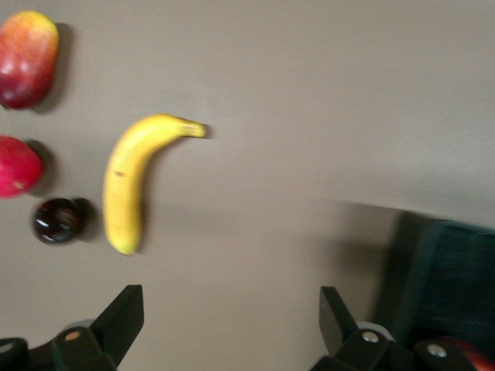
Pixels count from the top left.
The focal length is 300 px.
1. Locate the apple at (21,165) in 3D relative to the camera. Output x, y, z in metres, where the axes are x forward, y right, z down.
(0.362, -0.278, -0.028)
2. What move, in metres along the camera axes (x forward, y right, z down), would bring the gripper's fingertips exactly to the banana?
(0.177, -0.095, -0.128)
